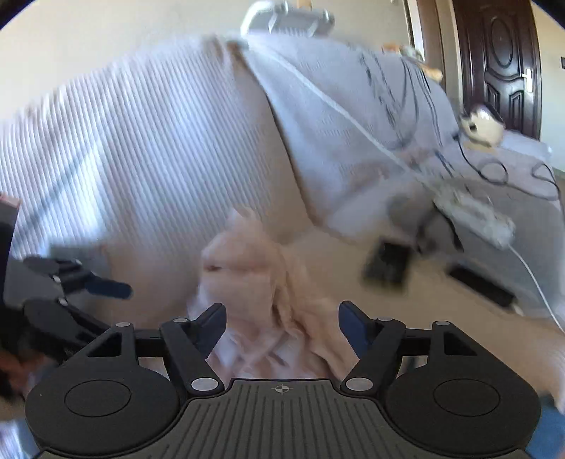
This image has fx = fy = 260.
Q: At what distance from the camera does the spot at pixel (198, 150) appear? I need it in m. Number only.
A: 0.420
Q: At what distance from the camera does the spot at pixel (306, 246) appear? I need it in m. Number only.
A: 0.515
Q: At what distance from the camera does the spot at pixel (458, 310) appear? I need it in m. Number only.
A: 0.323
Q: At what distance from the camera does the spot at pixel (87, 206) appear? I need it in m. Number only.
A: 0.329
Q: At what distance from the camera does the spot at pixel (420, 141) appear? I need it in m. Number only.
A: 0.831
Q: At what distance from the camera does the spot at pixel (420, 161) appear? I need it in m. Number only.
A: 0.794
